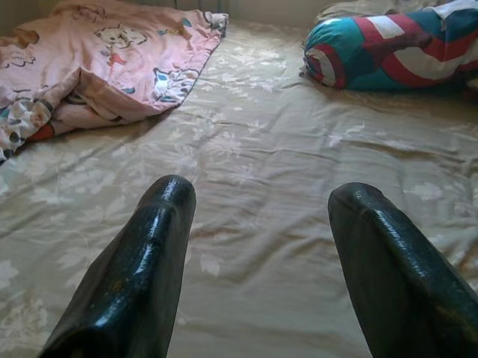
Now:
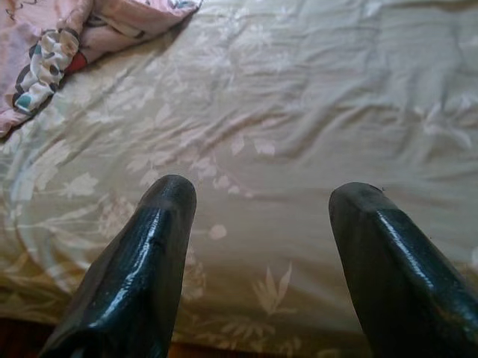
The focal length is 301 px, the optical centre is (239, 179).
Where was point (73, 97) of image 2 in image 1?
[26, 167]
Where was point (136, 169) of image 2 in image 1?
[67, 266]
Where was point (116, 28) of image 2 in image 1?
[94, 109]
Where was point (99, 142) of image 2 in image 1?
[37, 224]
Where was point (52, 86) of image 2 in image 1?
[7, 152]
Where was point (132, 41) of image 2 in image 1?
[107, 123]
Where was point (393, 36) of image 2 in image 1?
[349, 170]
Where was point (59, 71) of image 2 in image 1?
[19, 139]
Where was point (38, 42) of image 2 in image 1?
[8, 106]
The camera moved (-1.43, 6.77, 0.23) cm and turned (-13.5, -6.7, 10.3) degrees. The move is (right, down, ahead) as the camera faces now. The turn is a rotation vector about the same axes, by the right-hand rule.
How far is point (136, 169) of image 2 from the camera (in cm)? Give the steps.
Same point in image 1: (67, 266)
Lens distortion: small
With the camera's turn undone = (67, 266) rotated by (13.5, 6.7, -10.3) degrees = (128, 214)
Parallax in y = 214 - 169 = 45 px
Pixels from centre = 214 - 179 = 35 px
Depth = (focal length × move down - pixels from centre × move ahead) / parallax = (301 × 6.77 - 35 × 0.23) / 45 = (2037.77 - 8.05) / 45 = 2029.72 / 45 = 45.1 cm
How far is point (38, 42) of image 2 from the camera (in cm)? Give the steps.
Same point in image 1: (8, 106)
Lens distortion: small
With the camera's turn undone = (8, 106) rotated by (13.5, 6.7, -10.3) degrees = (31, 76)
Parallax in y = 76 - 42 = 34 px
Pixels from centre = 76 - 179 = -103 px
Depth = (focal length × move down - pixels from centre × move ahead) / parallax = (301 × 6.77 - (-103) × 0.23) / 34 = (2037.77 - (-23.69)) / 34 = 2061.46 / 34 = 60.6 cm
